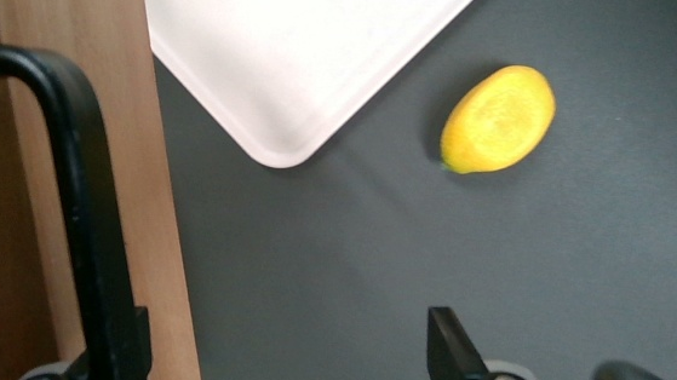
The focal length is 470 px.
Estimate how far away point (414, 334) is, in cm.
37.6
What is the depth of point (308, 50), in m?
0.355
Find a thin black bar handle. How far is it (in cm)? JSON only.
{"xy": [62, 88], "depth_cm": 10.2}
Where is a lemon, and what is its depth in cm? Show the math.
Position in the image: (504, 117)
Opposite edges: (451, 170), (544, 77)
Span in pixels = √((544 - 451)² + (170 - 77)²) = 132 px
Actual span ≈ 8.5 cm
Depth = focal length × actual span / span in pixels = 470 × 8.5 / 132 = 30.3 cm
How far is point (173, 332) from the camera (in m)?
0.198
